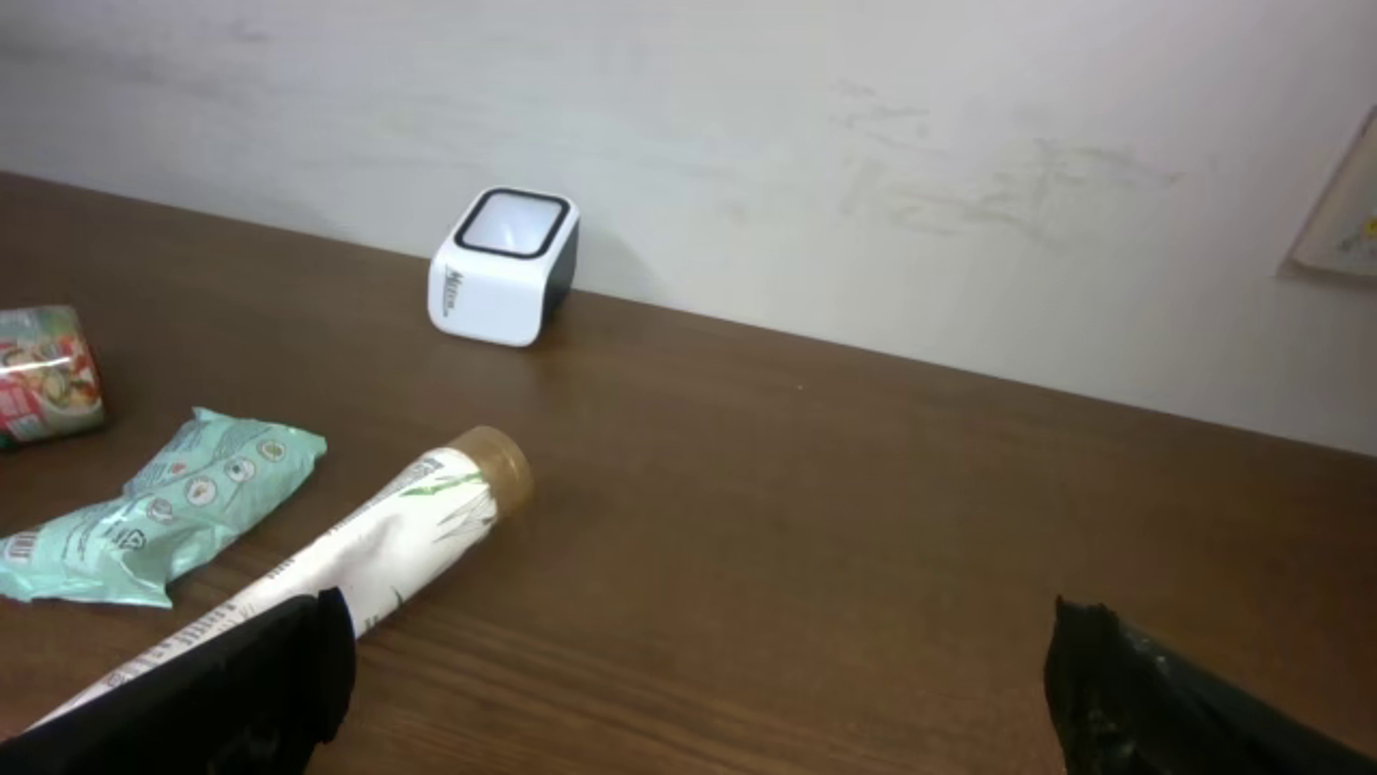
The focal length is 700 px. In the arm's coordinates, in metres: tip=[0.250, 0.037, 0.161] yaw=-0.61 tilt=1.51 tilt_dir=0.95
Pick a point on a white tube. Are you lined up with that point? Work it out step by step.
White tube: pixel (403, 537)
Where the gripper would land if lowered straight down: below the image
Offset right in the image ~ -0.102 m
Offset up in the image ~ 0.156 m
Image right, in the arm's axes = (cos(yaw), sin(yaw)) = (cos(-0.61), sin(-0.61)) = (0.820, -0.573)
Image up, in the arm's axes = (-sin(yaw), cos(yaw)) = (0.573, 0.820)
Move = offset right * image right + offset up * image up = -0.102 * (0.820, -0.573) + 0.156 * (0.573, 0.820) = (0.006, 0.186) m
New position = tip + move = (0.250, 0.037) + (0.006, 0.186) = (0.256, 0.223) m
Distance to move = sqrt(0.006**2 + 0.186**2) = 0.186 m
Lined up (within 0.02 m)? 0.186 >= 0.02, so no
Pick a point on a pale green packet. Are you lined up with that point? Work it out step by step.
Pale green packet: pixel (112, 550)
Where the gripper would land if lowered straight down: below the image
Offset right in the image ~ -0.185 m
Offset up in the image ~ 0.115 m
Image right, in the arm's axes = (cos(yaw), sin(yaw)) = (cos(-0.61), sin(-0.61)) = (0.820, -0.573)
Image up, in the arm's axes = (-sin(yaw), cos(yaw)) = (0.573, 0.820)
Move = offset right * image right + offset up * image up = -0.185 * (0.820, -0.573) + 0.115 * (0.573, 0.820) = (-0.086, 0.200) m
New position = tip + move = (0.250, 0.037) + (-0.086, 0.200) = (0.164, 0.237) m
Distance to move = sqrt((-0.086)**2 + 0.200**2) = 0.218 m
Lined up (within 0.02 m)? 0.218 >= 0.02, so no
